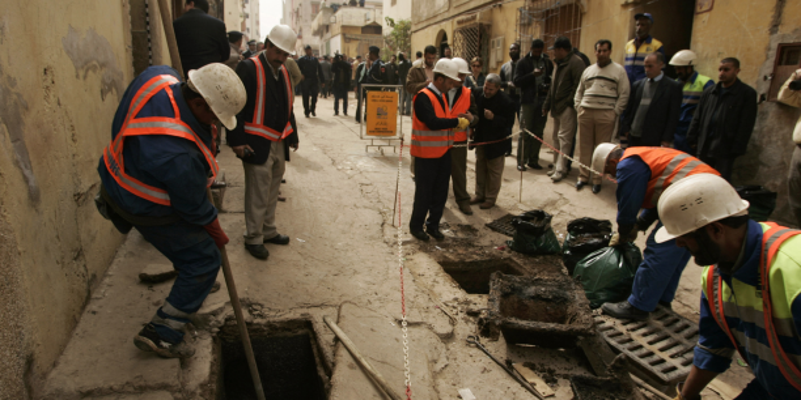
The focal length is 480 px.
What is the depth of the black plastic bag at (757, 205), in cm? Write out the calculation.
Endpoints: (738, 193), (777, 193)
Real span ≈ 31.5 cm
Span in the image = 777 - 738 = 39 px
Distance = focal length × real span / span in the image = 480 × 31.5 / 39 = 387.7 cm
